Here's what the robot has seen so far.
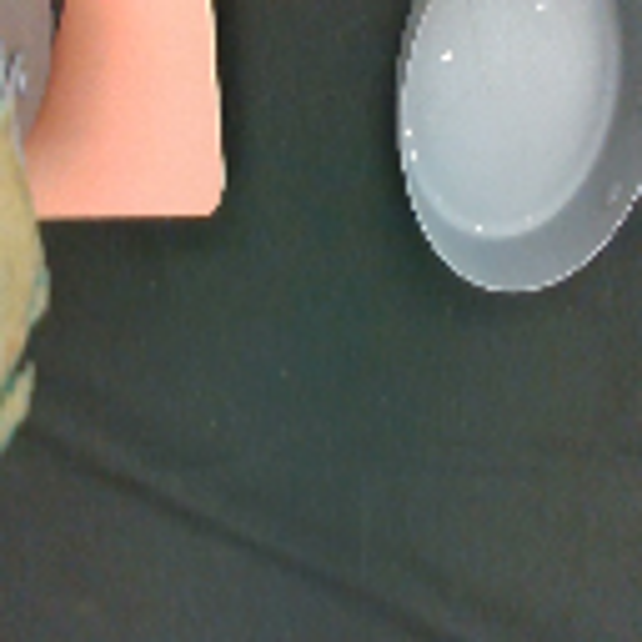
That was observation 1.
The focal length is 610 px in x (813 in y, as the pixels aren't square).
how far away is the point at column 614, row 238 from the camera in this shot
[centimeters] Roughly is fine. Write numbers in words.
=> Thirty-three centimetres.
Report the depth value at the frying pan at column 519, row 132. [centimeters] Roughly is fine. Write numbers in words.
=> Thirty-one centimetres.
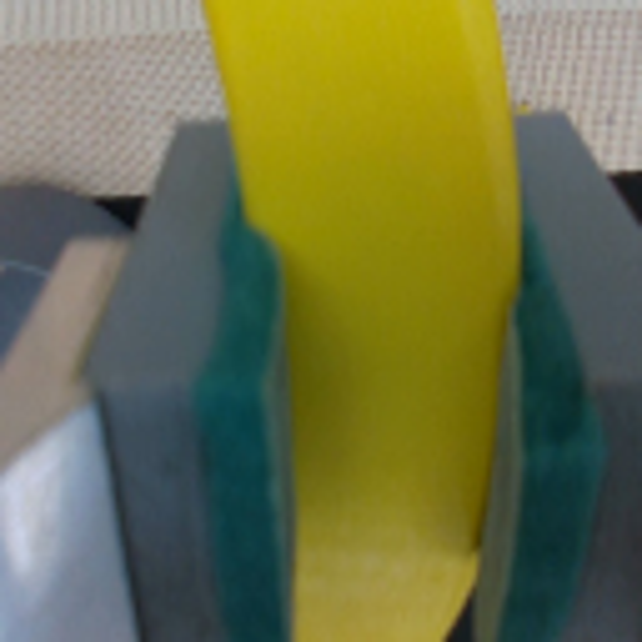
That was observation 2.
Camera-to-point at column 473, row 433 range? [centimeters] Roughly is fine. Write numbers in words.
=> Six centimetres.
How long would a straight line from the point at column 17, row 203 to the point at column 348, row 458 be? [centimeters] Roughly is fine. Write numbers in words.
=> Twenty centimetres.
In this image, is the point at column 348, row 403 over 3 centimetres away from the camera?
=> Yes.
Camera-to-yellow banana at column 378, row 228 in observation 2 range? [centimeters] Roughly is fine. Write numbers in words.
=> Six centimetres.
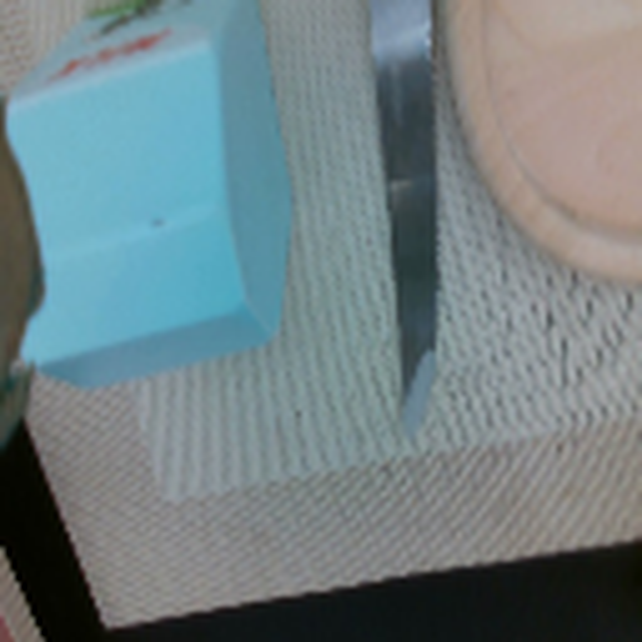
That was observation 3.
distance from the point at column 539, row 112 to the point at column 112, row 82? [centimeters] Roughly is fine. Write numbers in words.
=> Nine centimetres.
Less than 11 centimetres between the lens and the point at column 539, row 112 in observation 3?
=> No.
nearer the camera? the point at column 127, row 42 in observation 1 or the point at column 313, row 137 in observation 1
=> The point at column 127, row 42 in observation 1.
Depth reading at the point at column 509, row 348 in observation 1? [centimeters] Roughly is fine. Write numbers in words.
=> Thirty-five centimetres.
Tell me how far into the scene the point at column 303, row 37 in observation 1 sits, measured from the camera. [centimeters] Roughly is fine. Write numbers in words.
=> Thirty centimetres.
